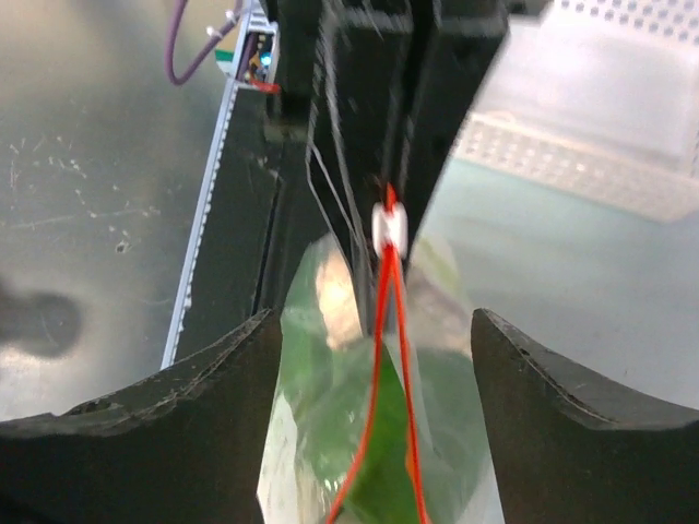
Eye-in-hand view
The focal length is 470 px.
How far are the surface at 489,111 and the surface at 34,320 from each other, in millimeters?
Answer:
455 mm
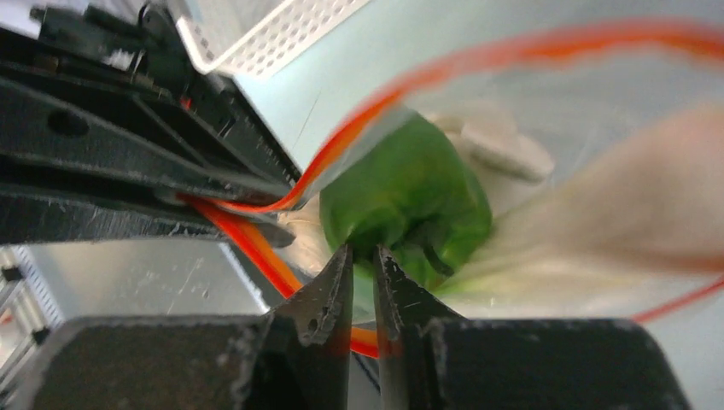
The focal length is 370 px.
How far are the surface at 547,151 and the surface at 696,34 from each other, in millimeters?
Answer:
127 mm
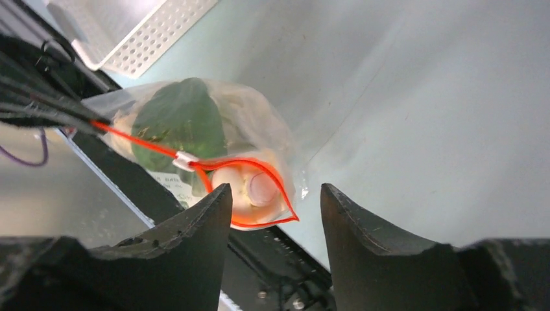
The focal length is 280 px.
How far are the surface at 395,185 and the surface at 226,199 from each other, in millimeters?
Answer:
308 mm
